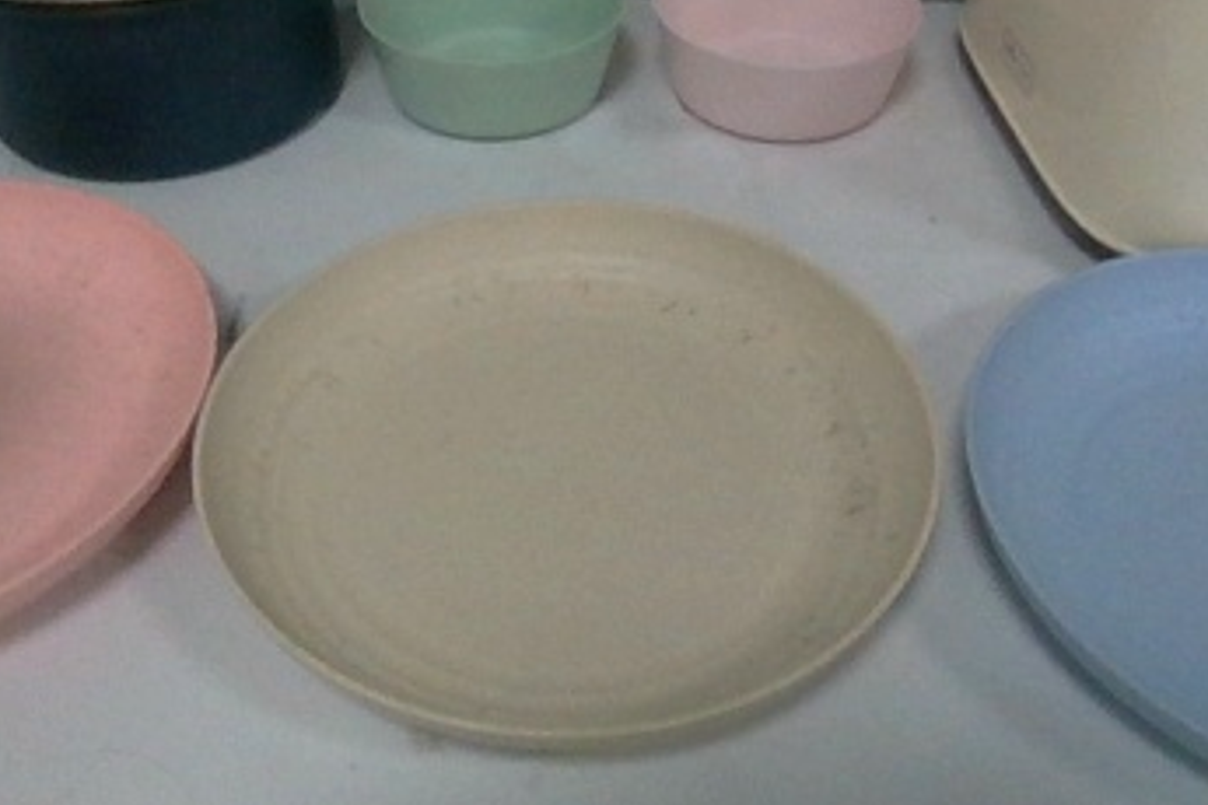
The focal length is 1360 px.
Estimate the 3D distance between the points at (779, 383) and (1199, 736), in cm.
16.9
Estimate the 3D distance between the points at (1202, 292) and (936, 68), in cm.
19.3
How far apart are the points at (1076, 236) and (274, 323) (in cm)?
30.6
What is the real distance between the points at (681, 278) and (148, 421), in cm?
19.4
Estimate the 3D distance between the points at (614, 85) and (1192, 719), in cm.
36.7
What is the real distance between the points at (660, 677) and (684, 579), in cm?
3.6
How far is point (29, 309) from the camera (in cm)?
49.3
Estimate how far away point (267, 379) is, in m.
0.45
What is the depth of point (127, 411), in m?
0.45
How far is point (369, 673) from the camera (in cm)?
36.3
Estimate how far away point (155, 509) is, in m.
0.41
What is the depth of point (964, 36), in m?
0.64
